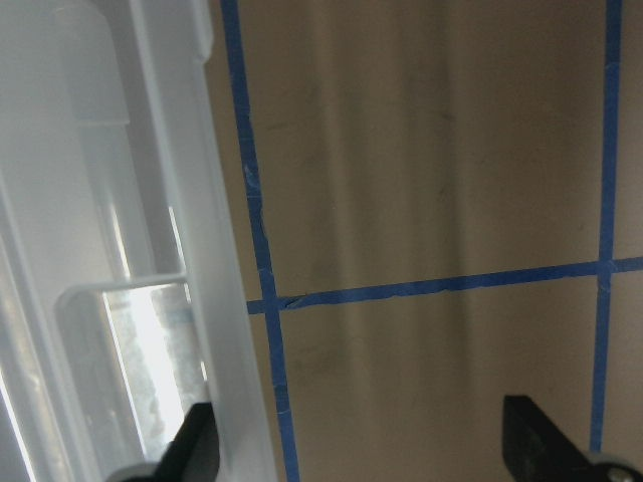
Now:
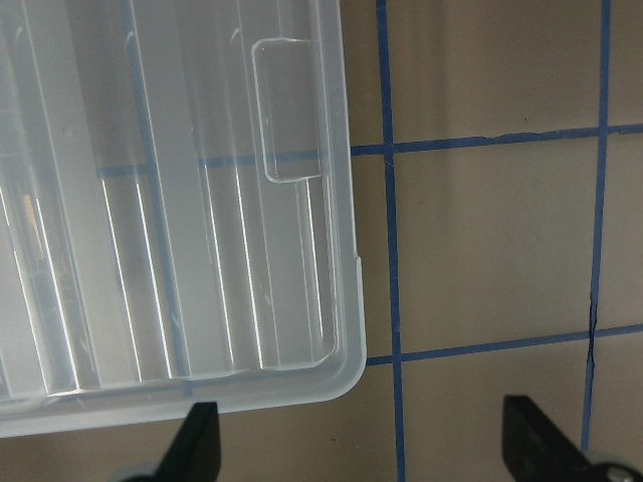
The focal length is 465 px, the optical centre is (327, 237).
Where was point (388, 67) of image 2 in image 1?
[615, 152]
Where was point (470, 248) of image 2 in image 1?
out of view
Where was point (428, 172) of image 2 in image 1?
out of view
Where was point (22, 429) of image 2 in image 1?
out of view
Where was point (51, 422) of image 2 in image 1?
out of view
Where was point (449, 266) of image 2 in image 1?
out of view
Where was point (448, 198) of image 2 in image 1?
out of view
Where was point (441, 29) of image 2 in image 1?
out of view
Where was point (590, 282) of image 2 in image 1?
out of view
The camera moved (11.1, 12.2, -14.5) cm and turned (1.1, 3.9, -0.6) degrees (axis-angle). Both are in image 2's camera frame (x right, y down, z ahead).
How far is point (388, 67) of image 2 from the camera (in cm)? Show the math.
Same point in image 1: (615, 152)
Lens distortion: small
Corrected for the turn = (615, 152) rotated by (-1.1, -3.9, 0.6) degrees = (573, 167)
Shift in x = 573 - 388 = 185 px
Pixels from centre = 573 - 327 = 246 px
Depth = (focal length * move right - pixels from centre * move ahead) / shift = (465 * 11.1 - 246 * (-14.5)) / 185 = (5161.5 - (-3567)) / 185 = 8728.5 / 185 = 47.2 cm
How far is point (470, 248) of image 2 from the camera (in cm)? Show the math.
Same point in image 1: out of view, so can't triangulate
Depth by eye ≈ 52.0 cm
